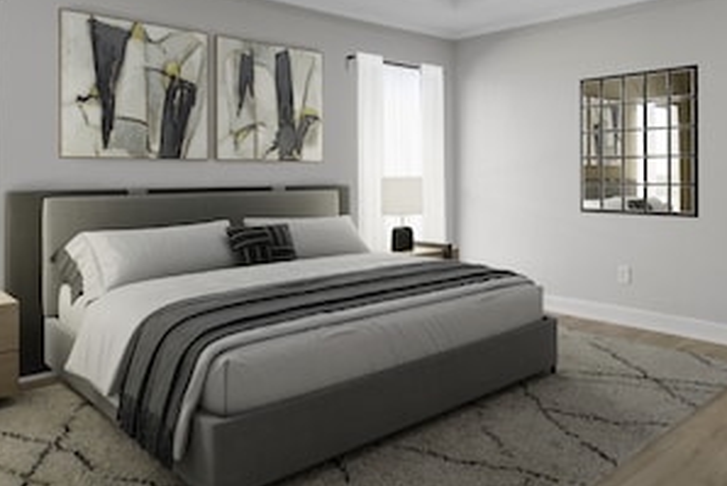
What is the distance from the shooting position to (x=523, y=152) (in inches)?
217

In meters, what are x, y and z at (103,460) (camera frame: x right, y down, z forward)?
(-1.01, 0.85, 2.99)

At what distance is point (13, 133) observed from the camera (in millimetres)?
3923

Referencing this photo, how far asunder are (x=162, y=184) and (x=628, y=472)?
3.21 meters

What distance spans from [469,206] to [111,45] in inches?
127

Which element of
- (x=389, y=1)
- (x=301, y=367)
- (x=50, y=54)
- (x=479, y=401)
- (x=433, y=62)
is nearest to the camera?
(x=301, y=367)

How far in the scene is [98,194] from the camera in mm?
4208

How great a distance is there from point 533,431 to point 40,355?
2735mm

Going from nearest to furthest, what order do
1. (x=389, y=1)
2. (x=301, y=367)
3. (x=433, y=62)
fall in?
(x=301, y=367)
(x=389, y=1)
(x=433, y=62)

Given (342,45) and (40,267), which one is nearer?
(40,267)

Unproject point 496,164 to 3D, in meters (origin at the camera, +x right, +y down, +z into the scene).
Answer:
(1.20, -0.70, 5.75)

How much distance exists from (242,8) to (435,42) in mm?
1905

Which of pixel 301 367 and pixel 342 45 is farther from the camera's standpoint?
pixel 342 45

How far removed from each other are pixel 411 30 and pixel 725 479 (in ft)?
14.1

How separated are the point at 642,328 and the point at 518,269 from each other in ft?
3.98

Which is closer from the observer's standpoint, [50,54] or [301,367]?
[301,367]

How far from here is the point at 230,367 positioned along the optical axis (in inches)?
98.0

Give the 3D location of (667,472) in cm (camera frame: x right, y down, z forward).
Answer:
(120, 89, 259)

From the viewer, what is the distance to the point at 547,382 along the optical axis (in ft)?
11.9

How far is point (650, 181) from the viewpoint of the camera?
464cm

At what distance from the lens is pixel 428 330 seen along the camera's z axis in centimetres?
305

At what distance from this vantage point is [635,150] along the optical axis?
4.69m

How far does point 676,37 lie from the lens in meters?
4.30
